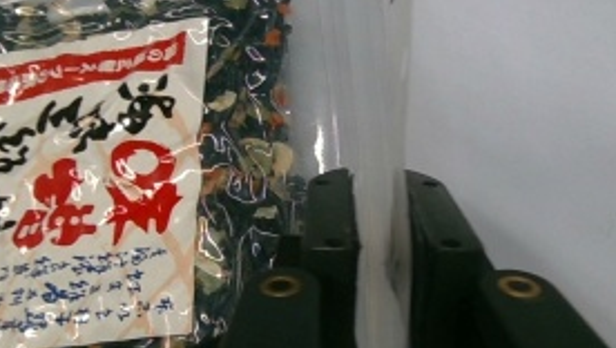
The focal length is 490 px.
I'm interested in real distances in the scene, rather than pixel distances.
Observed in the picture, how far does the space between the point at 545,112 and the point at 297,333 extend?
110mm

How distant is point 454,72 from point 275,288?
0.340 ft

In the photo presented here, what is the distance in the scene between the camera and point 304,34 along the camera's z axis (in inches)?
6.50

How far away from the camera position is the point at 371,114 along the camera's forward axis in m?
0.142

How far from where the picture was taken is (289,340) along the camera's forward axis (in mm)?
61

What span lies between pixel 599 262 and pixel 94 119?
13.8cm

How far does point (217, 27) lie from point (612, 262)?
126 mm

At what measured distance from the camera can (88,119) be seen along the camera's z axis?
0.449 ft

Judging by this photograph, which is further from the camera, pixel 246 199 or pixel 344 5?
pixel 344 5

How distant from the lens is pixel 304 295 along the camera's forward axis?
70 mm

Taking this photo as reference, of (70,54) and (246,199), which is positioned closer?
(246,199)

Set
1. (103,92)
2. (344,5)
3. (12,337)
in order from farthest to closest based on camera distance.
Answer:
(344,5), (103,92), (12,337)

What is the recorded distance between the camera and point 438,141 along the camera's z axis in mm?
140

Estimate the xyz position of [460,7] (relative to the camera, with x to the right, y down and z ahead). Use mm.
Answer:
(51, -55, 160)

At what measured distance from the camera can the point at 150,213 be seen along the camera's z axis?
123 millimetres

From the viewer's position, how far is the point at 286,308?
0.067m

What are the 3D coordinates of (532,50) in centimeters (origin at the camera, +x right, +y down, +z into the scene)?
(6.9, -3.8, 14.7)

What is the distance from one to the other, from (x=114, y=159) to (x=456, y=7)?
0.381 feet

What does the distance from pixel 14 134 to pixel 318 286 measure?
0.364 feet

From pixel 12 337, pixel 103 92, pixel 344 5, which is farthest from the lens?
pixel 344 5

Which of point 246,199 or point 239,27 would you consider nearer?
point 246,199

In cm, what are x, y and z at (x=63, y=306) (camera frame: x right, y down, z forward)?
(-5.9, 3.2, 11.8)

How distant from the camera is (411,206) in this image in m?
0.093
